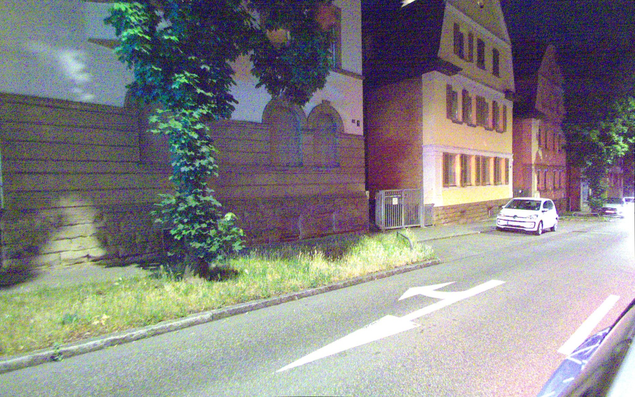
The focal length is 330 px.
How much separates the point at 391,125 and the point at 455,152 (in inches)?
132

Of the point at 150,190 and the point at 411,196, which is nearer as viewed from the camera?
the point at 150,190

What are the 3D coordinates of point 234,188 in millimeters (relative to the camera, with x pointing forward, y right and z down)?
(8278, -1990, -150)

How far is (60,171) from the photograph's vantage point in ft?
19.8

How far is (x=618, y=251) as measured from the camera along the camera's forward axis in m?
9.11

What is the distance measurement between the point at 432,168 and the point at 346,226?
6.18 meters

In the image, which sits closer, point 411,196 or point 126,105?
point 126,105

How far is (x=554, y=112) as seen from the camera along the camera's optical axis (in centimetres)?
2586

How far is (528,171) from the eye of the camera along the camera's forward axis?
76.7 feet

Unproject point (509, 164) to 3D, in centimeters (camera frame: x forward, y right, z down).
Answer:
(1993, 1193, -175)

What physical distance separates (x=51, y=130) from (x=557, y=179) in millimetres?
32144

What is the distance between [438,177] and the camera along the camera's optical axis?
48.4 ft

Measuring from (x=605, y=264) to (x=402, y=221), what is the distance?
6.60 metres

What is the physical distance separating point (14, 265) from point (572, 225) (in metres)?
22.1

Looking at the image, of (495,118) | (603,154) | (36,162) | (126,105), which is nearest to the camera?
(36,162)

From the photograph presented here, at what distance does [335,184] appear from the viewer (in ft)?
34.7

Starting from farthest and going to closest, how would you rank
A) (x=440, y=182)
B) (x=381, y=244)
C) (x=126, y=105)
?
(x=440, y=182) > (x=381, y=244) > (x=126, y=105)

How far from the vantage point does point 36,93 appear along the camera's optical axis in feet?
19.2

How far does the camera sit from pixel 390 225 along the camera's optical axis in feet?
42.0

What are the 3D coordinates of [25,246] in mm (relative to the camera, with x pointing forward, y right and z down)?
(5670, -4967, 869)

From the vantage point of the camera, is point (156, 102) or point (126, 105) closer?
point (156, 102)

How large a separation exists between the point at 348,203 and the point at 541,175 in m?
20.8

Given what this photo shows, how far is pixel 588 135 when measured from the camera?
21800mm
